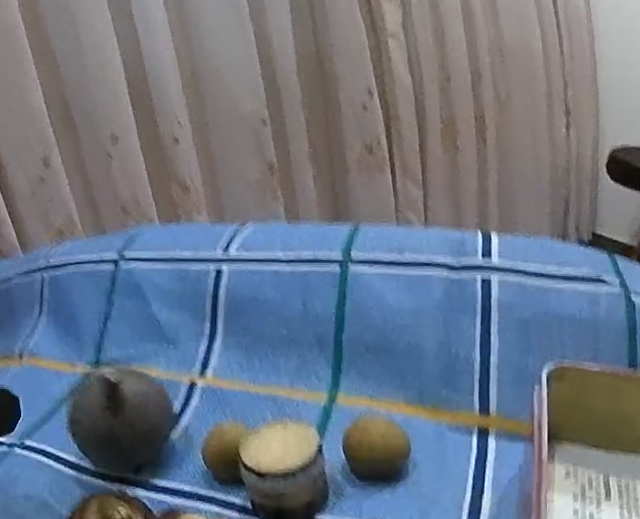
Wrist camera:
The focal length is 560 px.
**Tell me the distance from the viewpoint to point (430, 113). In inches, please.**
59.6

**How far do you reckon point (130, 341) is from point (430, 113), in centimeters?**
134.0

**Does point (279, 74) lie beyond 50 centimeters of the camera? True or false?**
true

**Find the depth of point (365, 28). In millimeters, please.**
1261

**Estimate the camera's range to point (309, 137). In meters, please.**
1.308

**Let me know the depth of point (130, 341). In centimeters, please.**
33.4

